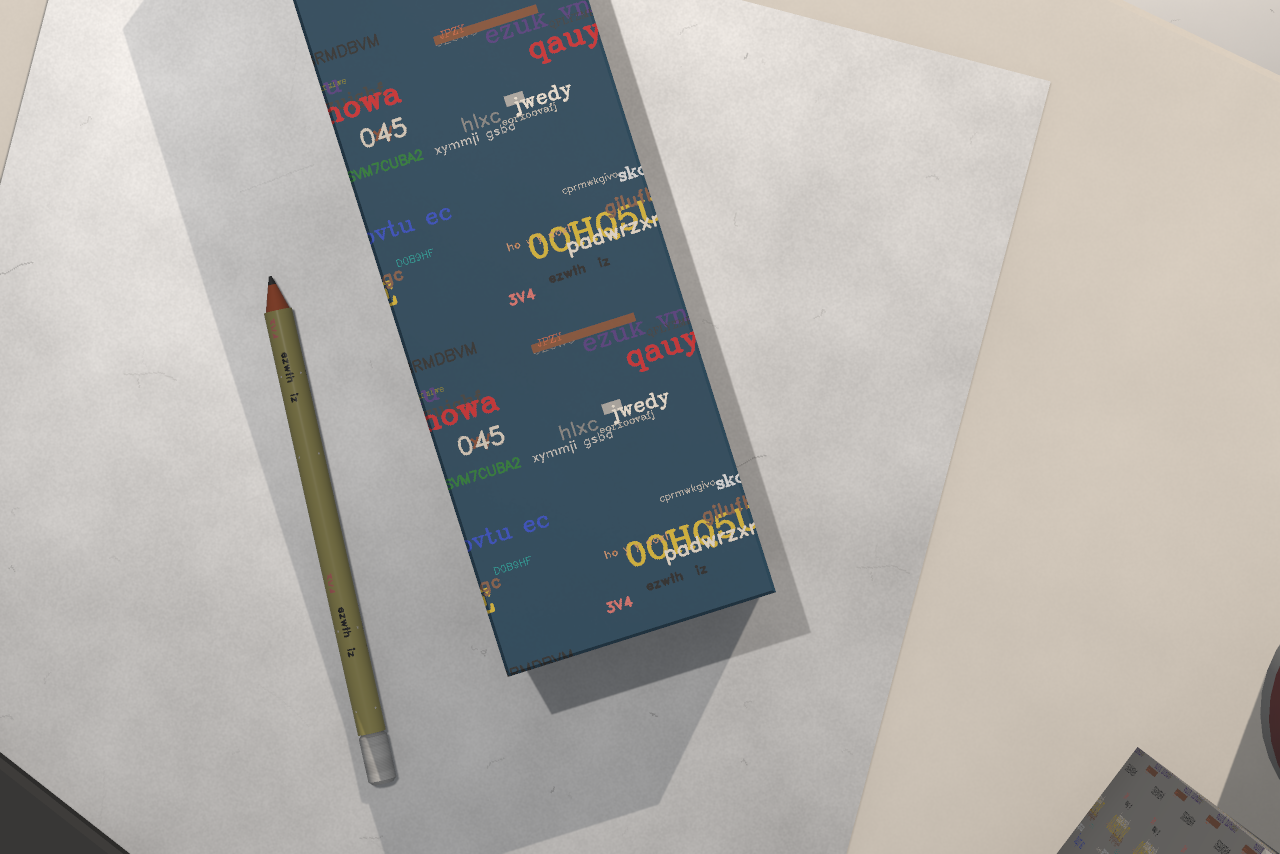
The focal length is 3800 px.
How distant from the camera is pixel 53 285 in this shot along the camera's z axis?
98.8 cm

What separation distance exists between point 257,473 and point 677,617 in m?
0.132

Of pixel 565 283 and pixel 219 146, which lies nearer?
pixel 565 283

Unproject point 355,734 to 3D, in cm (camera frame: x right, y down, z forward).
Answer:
(-7.4, 8.0, 98.8)

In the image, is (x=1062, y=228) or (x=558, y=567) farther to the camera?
(x=1062, y=228)

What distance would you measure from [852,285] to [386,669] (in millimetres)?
157

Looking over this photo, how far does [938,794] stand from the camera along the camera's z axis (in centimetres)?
99.0

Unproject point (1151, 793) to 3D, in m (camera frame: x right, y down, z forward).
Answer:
(0.125, 0.089, 0.927)

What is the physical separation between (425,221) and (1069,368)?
0.592ft

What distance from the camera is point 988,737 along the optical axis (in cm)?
98.9

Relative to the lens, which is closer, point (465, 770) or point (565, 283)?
point (565, 283)

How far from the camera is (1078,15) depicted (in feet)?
3.237

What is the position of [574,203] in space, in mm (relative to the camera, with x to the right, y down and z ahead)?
(-16, -54, 920)

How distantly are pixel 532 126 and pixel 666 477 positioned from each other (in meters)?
0.091

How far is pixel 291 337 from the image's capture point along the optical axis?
98.0 cm

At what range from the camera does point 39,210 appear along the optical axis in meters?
0.987

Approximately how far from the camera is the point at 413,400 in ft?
3.239

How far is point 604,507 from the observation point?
3.020 feet

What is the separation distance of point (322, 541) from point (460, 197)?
111 mm

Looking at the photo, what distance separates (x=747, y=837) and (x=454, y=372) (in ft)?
0.511

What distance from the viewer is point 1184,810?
876mm
